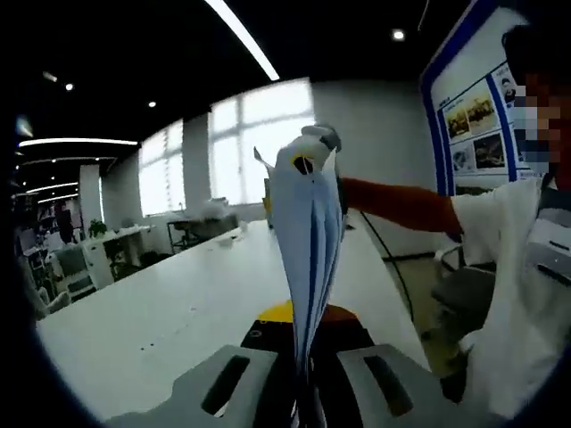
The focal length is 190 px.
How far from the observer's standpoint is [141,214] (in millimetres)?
3281

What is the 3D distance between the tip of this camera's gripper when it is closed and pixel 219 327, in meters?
0.411

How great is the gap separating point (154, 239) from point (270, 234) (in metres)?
2.709

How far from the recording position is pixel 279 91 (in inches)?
91.53

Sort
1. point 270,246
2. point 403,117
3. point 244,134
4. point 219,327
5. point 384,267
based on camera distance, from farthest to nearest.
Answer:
point 244,134 > point 403,117 > point 270,246 > point 384,267 > point 219,327

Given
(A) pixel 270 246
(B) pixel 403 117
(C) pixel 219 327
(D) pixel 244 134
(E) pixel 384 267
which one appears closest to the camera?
(C) pixel 219 327

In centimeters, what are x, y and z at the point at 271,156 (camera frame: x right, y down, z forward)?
(-43.1, -81.1, 250.4)

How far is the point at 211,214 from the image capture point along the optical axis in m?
2.340

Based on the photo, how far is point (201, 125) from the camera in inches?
103.21

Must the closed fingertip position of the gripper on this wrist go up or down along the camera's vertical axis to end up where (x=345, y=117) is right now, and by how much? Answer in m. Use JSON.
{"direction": "up", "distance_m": 1.340}

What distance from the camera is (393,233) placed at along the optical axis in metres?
2.264

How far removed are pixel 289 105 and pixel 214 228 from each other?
205.8 centimetres

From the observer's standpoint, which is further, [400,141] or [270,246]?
[400,141]

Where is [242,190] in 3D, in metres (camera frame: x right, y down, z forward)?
(-0.894, -0.361, 2.664)

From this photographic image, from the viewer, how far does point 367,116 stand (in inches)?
84.13

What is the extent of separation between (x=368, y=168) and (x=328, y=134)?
7.392ft

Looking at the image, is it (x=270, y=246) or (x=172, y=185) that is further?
(x=172, y=185)

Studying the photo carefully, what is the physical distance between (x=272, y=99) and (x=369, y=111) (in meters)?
1.398

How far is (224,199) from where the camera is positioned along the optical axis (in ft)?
8.118

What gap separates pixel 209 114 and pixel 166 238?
2447 mm

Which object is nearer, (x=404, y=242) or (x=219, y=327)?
(x=219, y=327)

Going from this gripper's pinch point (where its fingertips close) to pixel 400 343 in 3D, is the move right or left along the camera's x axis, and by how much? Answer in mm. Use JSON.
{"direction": "right", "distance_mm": 206}

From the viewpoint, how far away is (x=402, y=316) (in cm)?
36.7

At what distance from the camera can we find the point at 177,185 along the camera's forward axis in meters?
2.912

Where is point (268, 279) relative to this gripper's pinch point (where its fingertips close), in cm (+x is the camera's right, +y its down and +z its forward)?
(-12.8, 19.4, 54.6)

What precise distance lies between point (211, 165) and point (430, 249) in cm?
355.5

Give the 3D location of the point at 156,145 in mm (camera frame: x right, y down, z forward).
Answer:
(-3154, -1488, 2929)
